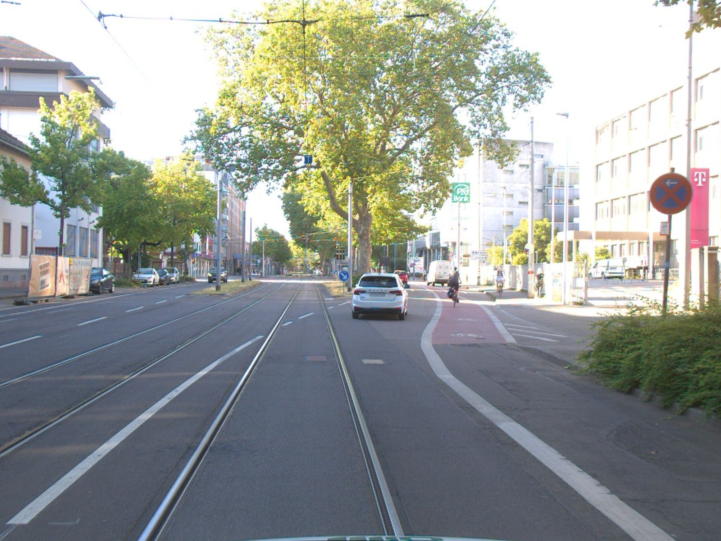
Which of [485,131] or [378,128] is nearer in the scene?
[485,131]

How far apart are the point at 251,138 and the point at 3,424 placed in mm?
45147

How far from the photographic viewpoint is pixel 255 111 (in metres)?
48.2

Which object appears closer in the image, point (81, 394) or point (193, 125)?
point (81, 394)

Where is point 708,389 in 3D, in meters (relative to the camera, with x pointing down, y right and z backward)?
(1.22, 3.76, -7.94)

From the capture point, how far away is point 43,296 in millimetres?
30948

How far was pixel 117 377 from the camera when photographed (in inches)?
405

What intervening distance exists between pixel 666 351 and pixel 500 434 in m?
3.22

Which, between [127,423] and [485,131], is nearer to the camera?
[127,423]

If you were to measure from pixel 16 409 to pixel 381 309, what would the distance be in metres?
15.5

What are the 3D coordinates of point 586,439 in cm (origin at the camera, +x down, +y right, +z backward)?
(151, 213, -688)

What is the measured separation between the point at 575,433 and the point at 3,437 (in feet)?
17.5

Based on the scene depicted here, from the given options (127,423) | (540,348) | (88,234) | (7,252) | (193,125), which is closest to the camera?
(127,423)

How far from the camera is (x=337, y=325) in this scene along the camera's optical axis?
20.5 meters

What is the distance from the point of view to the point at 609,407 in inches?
342

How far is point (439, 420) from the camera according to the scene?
302 inches

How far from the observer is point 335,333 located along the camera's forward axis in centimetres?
1776

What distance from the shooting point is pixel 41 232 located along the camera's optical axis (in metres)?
46.7

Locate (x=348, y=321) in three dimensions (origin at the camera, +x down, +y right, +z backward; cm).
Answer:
(148, -39, -2229)

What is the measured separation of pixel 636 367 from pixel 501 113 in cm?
4279

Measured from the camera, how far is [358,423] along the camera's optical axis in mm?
7439

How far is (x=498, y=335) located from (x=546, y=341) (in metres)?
1.36

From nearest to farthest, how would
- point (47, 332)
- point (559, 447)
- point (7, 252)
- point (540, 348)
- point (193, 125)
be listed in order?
point (559, 447) < point (540, 348) < point (47, 332) < point (7, 252) < point (193, 125)
